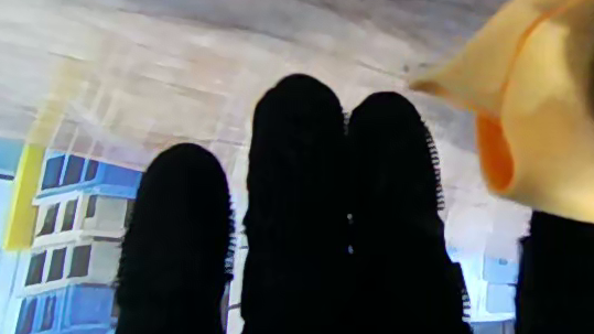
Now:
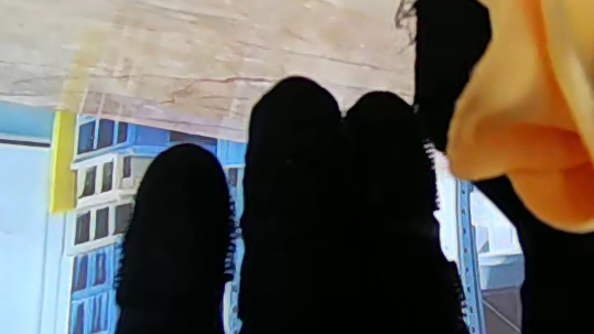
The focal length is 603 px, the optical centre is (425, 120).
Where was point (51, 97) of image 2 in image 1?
[21, 132]
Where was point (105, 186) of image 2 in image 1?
[66, 225]
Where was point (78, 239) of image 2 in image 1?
[30, 280]
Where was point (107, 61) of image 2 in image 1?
[84, 111]
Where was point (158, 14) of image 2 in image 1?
[144, 83]
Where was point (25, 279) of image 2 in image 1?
out of view
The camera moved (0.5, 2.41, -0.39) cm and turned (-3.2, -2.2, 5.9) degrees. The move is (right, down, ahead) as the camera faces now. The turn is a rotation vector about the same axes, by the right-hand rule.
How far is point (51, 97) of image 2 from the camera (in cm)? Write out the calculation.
In image 1: (21, 132)
Lens distortion: small
With the camera's turn undone = (21, 132) rotated by (3.2, 2.2, -5.9) degrees = (56, 138)
Shift in y = 138 - 97 = 41 px
Pixels from centre = 138 - 120 = 18 px
Depth = (focal length × move down - pixels from centre × move ahead) / shift = (603 × 2.41 - 18 × (-0.39)) / 41 = (1453.23 - (-7.02)) / 41 = 1460.25 / 41 = 35.6 cm
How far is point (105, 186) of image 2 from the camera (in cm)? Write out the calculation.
In image 1: (66, 225)
Lens distortion: small
With the camera's turn undone = (66, 225) rotated by (3.2, 2.2, -5.9) degrees = (110, 223)
Shift in y = 223 - 186 = 37 px
Pixels from centre = 223 - 120 = 103 px
Depth = (focal length × move down - pixels from centre × move ahead) / shift = (603 × 2.41 - 103 × (-0.39)) / 37 = (1453.23 - (-40.17)) / 37 = 1493.4 / 37 = 40.4 cm
